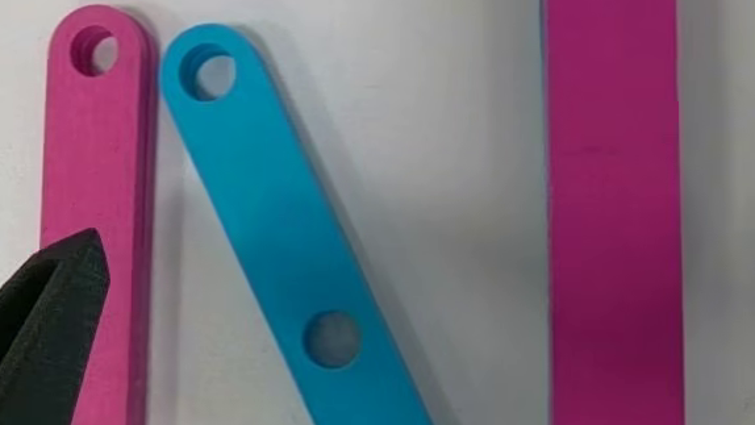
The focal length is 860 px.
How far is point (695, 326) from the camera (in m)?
0.140
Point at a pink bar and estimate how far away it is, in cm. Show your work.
Pixel: (610, 34)
Edge pixels: (549, 282), (680, 280)
Size in the image = sqrt((680 - 549)**2 + (282 - 280)**2) = 131 px
Real size ~ 1.9 cm
Depth = focal length * real size / size in the image = 860 * 1.9 / 131 = 12.5 cm
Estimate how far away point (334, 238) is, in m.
0.142
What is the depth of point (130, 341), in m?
0.148
